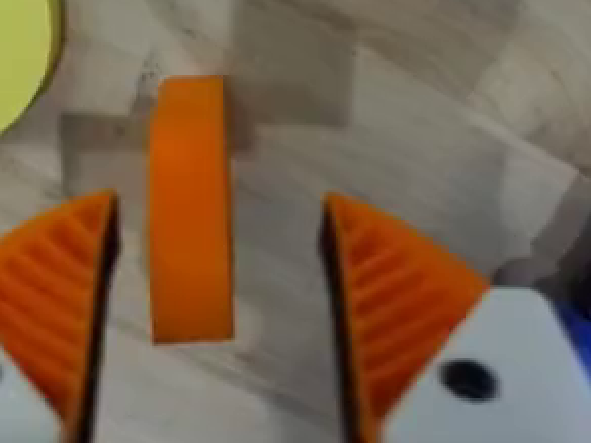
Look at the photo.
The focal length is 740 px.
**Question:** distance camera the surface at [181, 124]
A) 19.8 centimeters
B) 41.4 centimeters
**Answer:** A)

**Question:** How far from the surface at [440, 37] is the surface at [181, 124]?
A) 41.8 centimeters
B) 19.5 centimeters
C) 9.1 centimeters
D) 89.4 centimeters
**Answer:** C)

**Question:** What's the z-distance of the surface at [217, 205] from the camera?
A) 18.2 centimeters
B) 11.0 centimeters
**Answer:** A)

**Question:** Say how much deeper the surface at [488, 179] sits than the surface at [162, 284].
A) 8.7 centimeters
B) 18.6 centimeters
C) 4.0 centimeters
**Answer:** A)

